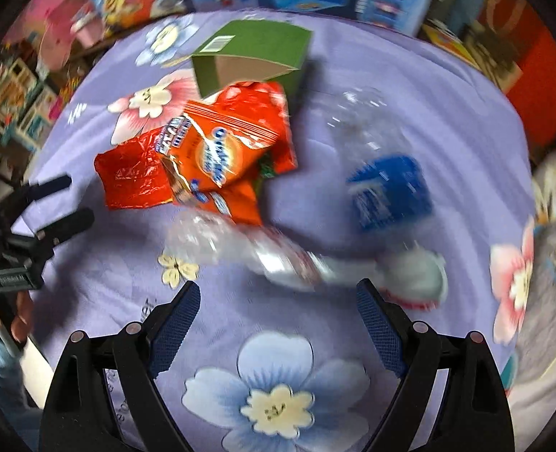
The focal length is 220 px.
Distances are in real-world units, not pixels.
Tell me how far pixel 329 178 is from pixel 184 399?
0.814 feet

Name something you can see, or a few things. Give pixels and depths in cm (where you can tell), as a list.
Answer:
- blue label [385, 186]: 13.1 cm
- open green carton [253, 60]: 14.5 cm
- crumpled clear bottle [245, 248]
- orange-red snack bag [223, 150]: 13.0 cm

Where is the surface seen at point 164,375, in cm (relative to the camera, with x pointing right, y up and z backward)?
(-10.5, -13.7, -15.0)

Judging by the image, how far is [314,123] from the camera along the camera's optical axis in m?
0.208

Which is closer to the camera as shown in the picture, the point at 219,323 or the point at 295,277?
the point at 295,277

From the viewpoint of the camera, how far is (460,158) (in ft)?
0.612

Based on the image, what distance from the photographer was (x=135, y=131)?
0.709 ft

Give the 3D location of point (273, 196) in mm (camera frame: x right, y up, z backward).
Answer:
(-4, 25, -190)

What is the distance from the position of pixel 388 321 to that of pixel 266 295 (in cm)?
10.8

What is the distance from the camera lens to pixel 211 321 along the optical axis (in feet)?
0.541

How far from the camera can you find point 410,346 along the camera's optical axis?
0.066m

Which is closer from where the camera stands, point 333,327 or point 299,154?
point 333,327

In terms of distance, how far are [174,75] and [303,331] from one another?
358 millimetres

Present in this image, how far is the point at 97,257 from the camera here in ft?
0.582

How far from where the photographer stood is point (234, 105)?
0.439 feet

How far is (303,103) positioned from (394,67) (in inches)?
5.89

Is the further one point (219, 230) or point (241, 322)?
point (241, 322)

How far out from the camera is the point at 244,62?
150 mm
